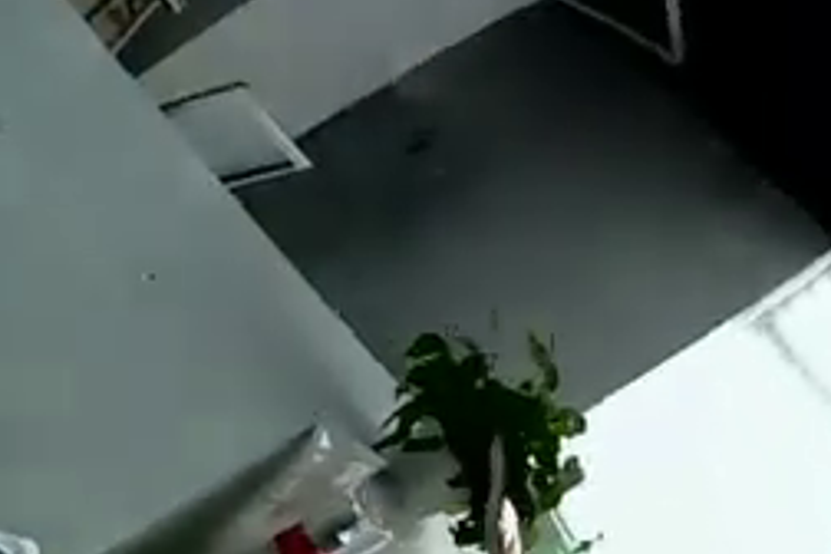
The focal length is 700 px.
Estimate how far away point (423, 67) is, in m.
3.785
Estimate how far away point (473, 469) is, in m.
1.039
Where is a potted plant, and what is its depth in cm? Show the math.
Location: (456, 410)
Edges: (381, 439), (562, 445)
Size in pixels = √((562 - 381)² + (445 - 439)²) = 181 px
Real size ≈ 29.2 cm
Distance from the camera = focal length · real size / size in pixels = 700 · 29.2 / 181 = 112.9 cm
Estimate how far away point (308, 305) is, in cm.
138.5
